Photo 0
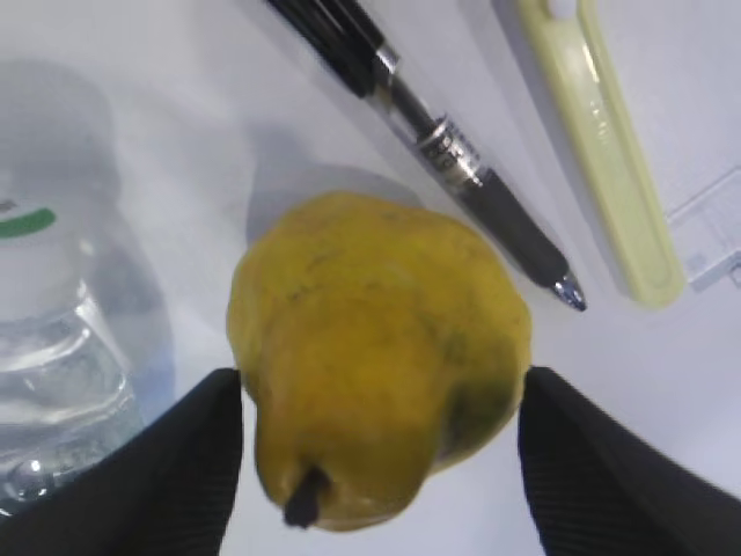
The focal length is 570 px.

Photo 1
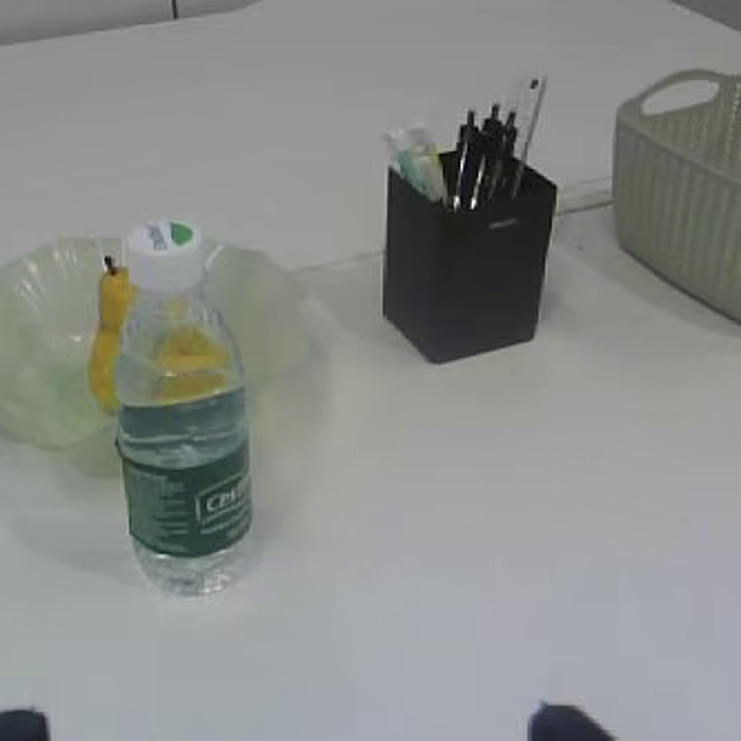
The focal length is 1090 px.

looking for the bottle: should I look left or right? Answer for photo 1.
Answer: left
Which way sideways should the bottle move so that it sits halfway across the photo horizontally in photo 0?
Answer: right
